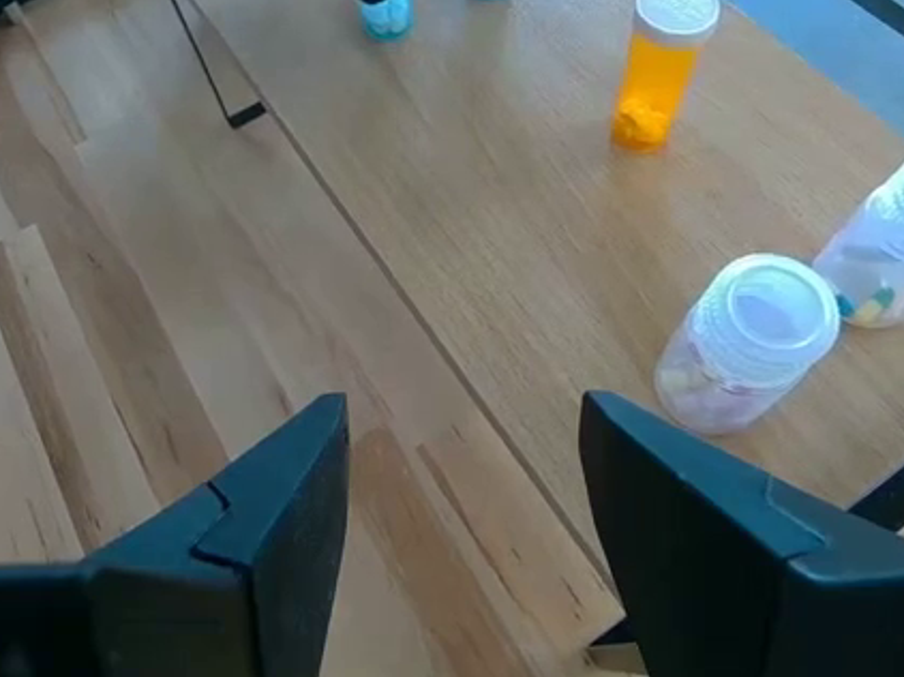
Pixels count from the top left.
Assuming grippers parked at each side edge of the image and the closer one picks things up, will the right gripper pick up the amber-orange medicine bottle at (675, 1)? Yes
Left or right: which direction should I push the amber-orange medicine bottle at (675, 1) to close its gap with the photo's centre line? Left
